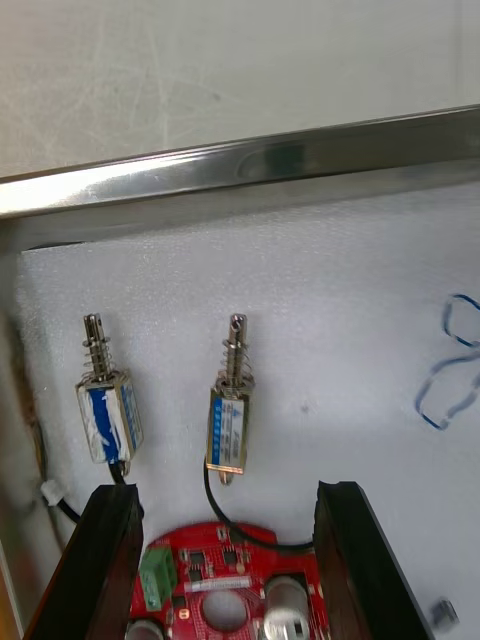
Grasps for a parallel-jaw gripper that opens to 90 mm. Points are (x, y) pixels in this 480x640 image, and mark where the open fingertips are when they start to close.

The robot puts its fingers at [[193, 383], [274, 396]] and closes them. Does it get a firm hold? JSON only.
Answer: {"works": true}

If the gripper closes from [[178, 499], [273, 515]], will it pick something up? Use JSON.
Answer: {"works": false, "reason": "misses"}

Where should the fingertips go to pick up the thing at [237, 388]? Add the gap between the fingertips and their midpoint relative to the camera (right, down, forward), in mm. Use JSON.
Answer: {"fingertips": [[181, 402], [281, 411]], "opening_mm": 37, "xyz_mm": [0, 35, 144]}

